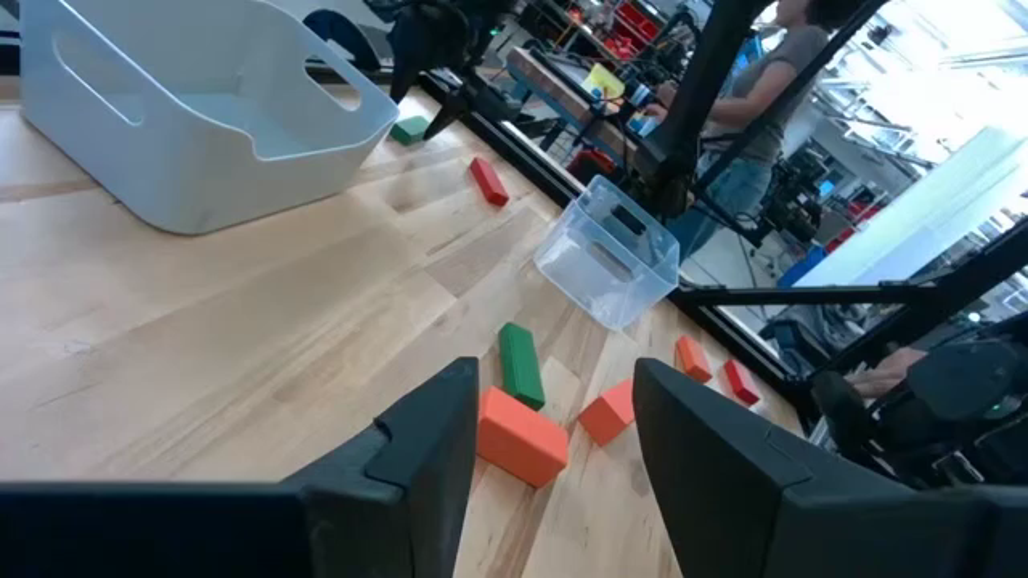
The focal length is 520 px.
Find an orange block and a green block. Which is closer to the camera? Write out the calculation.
Orange block: at (522, 442), depth: about 30.6 cm
Green block: at (522, 379), depth: about 37.1 cm
Compare the depths: 30.6 < 37.1
Closer: orange block
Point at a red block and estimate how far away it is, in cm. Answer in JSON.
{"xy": [493, 193], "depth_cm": 60.3}
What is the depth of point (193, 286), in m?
0.28
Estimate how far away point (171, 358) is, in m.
0.24
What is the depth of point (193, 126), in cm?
24.4
